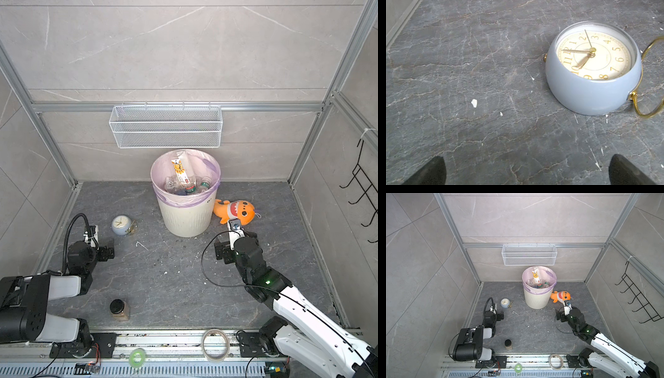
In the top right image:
Q1. how far do the fingers have to go forward to get to the blue-grey clock at (592, 70)
A) 7.1 cm
B) 10.1 cm
A1. A) 7.1 cm

Q2. The blue-grey clock at (592, 70) — left of the gripper or not?
A) No
B) Yes
A2. A) No

Q3. How far vertically does the blue-grey clock at (592, 70) sit from the gripper's forward line, in the gripper's own frame?
A) 2.3 cm down
B) 2.3 cm up
A3. B) 2.3 cm up

